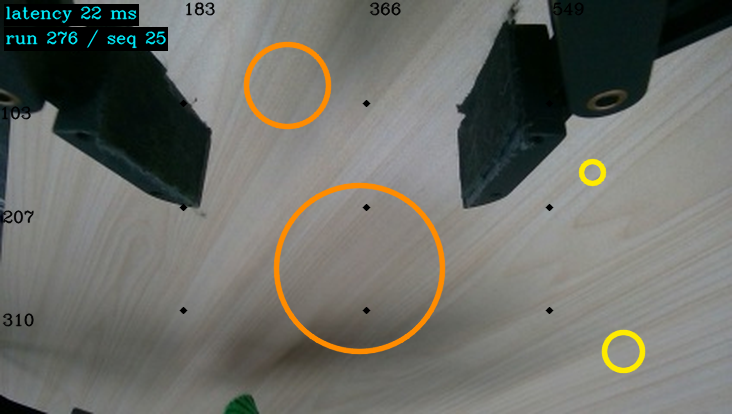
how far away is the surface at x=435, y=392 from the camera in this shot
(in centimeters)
26 cm.

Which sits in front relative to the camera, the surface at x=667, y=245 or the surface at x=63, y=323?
The surface at x=667, y=245.

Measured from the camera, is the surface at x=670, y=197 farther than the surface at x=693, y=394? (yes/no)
No.

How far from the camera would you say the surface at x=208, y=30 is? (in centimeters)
14 cm.

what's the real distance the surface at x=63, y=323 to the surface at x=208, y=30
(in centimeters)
25 cm.

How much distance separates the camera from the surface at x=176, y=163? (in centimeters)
9 cm.

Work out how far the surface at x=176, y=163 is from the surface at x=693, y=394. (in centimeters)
31 cm.

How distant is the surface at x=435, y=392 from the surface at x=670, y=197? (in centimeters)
19 cm.

